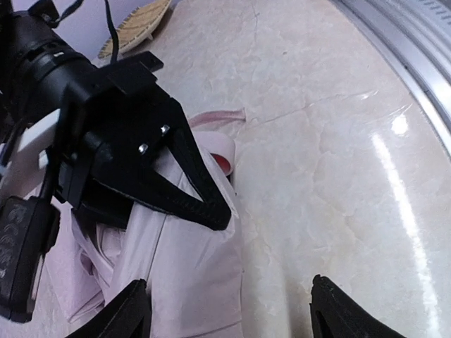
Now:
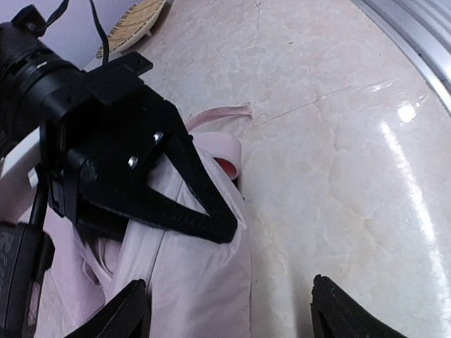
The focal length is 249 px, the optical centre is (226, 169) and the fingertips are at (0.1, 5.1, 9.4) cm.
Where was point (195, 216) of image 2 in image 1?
[195, 203]
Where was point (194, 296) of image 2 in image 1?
[192, 280]
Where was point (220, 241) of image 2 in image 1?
[215, 228]
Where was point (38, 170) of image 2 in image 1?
[48, 152]
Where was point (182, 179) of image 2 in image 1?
[182, 171]
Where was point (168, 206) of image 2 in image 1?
[171, 191]
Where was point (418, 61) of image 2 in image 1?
[404, 73]
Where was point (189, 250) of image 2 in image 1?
[189, 234]
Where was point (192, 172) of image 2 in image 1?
[192, 164]
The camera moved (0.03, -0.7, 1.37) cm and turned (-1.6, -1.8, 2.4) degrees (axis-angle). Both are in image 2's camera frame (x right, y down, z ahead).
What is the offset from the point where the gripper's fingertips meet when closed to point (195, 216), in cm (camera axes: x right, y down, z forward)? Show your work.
In image 1: (195, 203)
Lens distortion: small
With the camera's turn undone = (195, 203) rotated by (1.6, 1.8, -2.4) degrees = (204, 197)
Shift in y = 197 - 216 = -19 px
Pixels from centre = 197 - 169 = 28 px
Depth = (focal length * move down - pixels from centre * move ahead) / shift = (249 * (-0.7) - 28 * 1.37) / (-19) = (-174.3 - 38.36) / (-19) = -212.66 / (-19) = 11.2 cm
Right of the camera = (x - centre x) * depth / focal length = (195 - 226) * 11.2 / 249 = -1.4 cm
Down from the camera = (y - centre y) * depth / focal length = (216 - 169) * 11.2 / 249 = 2.1 cm
Offset = (right, down, depth) - fingertips = (-1.4, 2.1, 11.2) - (0.1, 5.1, 9.4) = (-1.5, -3.0, 1.8) cm
Between the fingers? no
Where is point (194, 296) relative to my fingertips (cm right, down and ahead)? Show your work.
In image 1: (192, 280)
Lens distortion: too large to triangulate
Depth by eye: about 10.3 cm
Right of the camera: about -1.4 cm
Down from the camera: about 5.8 cm
Offset = (right, down, depth) - fingertips = (-1.4, 5.8, 10.3) - (0.1, 5.1, 9.4) = (-1.5, 0.7, 0.9) cm
Between the fingers? maybe
